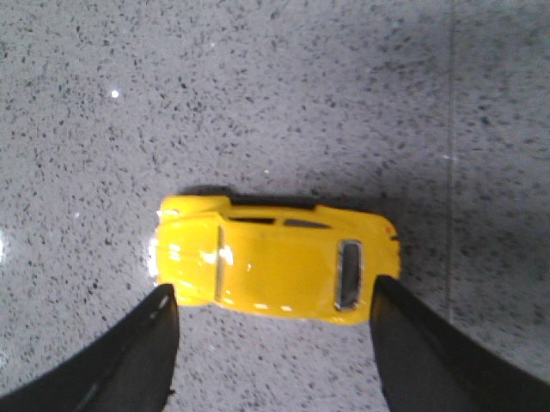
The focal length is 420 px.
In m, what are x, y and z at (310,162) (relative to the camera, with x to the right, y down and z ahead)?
(0.017, -0.015, 0.191)

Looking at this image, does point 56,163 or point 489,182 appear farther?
point 56,163

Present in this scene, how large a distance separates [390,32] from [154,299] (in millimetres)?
148

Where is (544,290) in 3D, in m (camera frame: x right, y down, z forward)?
(0.112, 0.039, 0.176)

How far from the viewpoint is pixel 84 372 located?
73 millimetres

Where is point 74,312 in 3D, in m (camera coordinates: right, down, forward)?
(-0.100, 0.059, 0.215)

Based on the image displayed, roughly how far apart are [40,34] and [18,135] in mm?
51

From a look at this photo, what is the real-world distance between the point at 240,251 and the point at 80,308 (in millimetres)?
105

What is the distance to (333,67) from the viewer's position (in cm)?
18.8

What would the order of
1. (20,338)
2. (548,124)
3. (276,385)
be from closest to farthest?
1. (548,124)
2. (276,385)
3. (20,338)

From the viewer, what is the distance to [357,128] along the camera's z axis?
0.613 ft

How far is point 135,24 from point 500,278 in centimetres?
20.0

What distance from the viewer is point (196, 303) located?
0.584 feet

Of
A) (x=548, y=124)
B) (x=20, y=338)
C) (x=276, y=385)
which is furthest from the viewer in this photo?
(x=20, y=338)

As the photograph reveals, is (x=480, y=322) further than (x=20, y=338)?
No

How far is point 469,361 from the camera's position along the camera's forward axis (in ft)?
0.241

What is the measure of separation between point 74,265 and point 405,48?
0.615 feet

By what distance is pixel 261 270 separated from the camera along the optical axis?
160mm

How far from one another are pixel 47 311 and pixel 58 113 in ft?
0.329

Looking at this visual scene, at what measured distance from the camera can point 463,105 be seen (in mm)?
179

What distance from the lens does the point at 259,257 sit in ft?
0.527

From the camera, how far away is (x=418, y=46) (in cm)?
18.1

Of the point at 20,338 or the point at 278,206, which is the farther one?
the point at 20,338
